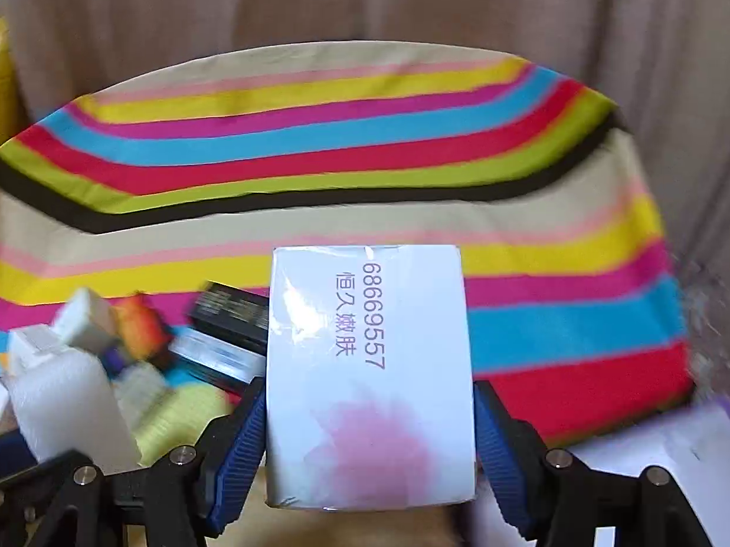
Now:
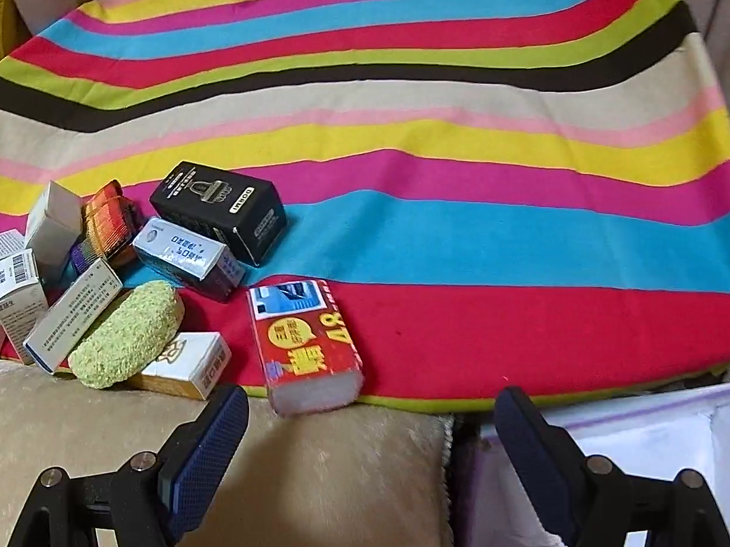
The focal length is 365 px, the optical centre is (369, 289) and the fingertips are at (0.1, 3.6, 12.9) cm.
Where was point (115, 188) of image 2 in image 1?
[142, 297]
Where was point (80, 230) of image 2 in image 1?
[113, 333]
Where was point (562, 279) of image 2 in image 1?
[518, 363]
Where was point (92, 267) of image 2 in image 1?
[137, 368]
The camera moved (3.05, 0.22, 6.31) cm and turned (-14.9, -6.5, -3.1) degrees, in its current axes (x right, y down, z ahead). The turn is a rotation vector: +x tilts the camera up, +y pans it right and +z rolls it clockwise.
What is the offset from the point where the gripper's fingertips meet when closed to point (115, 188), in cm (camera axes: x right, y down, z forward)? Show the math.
Same point in image 1: (142, 297)
Lens distortion: too large to triangulate
Depth by eye ≈ 22.3 cm
Right of the camera ≈ -19.5 cm
Down from the camera ≈ -7.8 cm
From the fingertips = (right, down, depth) - fingertips = (-19.5, -7.8, 22.3) - (0.1, 3.6, 12.9) = (-19.6, -11.4, 9.4) cm
Would closing now pinch that exact spot? no
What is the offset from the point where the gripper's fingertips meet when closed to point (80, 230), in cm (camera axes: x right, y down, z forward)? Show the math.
Same point in image 1: (113, 333)
Lens distortion: too large to triangulate
Depth by eye ≈ 20.2 cm
Right of the camera ≈ -21.1 cm
Down from the camera ≈ -4.3 cm
From the fingertips = (right, down, depth) - fingertips = (-21.1, -4.3, 20.2) - (0.1, 3.6, 12.9) = (-21.2, -7.9, 7.3) cm
Would closing now pinch that exact spot? no
